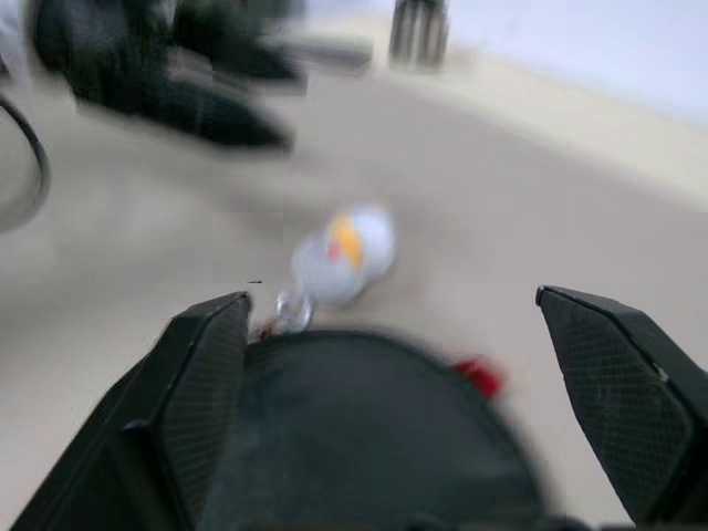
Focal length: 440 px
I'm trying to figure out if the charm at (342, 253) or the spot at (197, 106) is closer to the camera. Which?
the spot at (197, 106)
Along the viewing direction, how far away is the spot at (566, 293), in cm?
~9.5 cm
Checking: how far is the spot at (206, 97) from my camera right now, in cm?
~19.5 cm
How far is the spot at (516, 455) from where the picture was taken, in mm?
~191 mm
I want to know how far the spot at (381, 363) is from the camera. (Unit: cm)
~22.3 cm
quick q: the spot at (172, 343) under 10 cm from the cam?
yes
